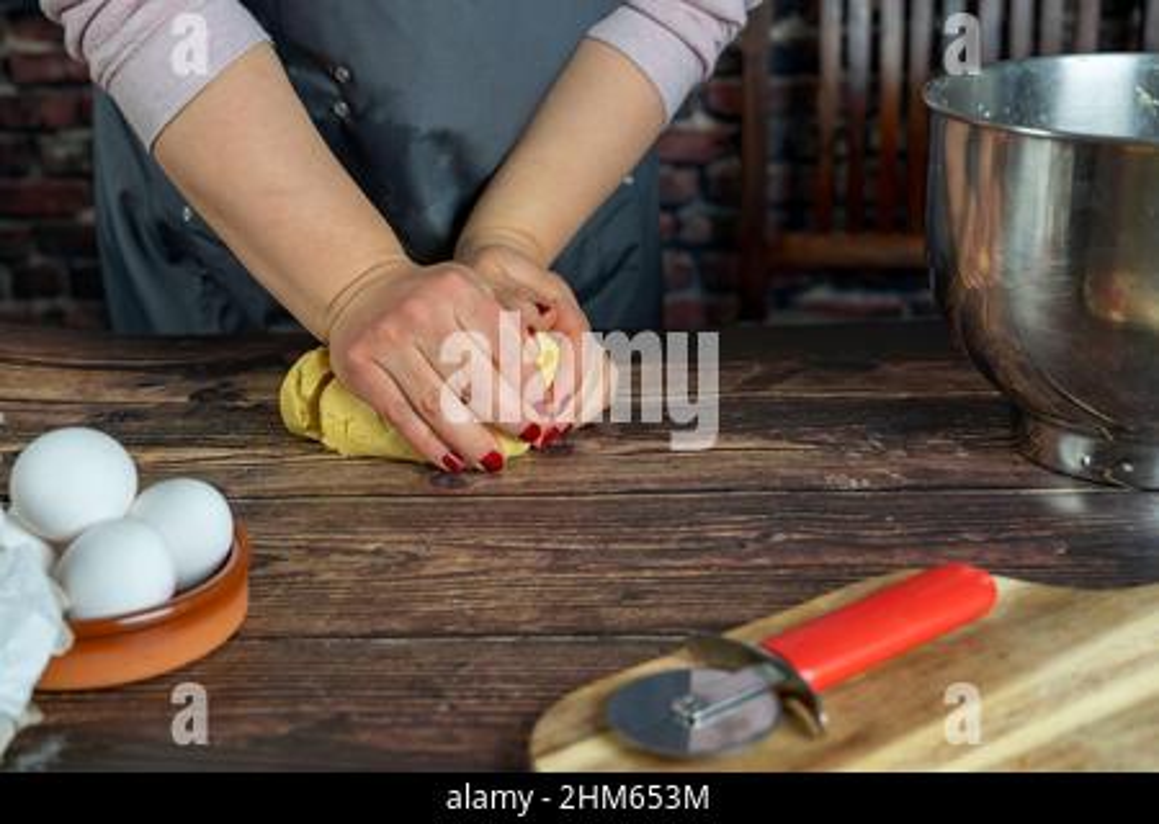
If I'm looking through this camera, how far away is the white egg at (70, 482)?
111.6 cm
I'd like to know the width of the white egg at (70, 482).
4.7 cm
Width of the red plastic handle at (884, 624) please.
3.0 cm
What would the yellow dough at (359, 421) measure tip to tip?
15.1 cm
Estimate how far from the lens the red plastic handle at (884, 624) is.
110.0 cm
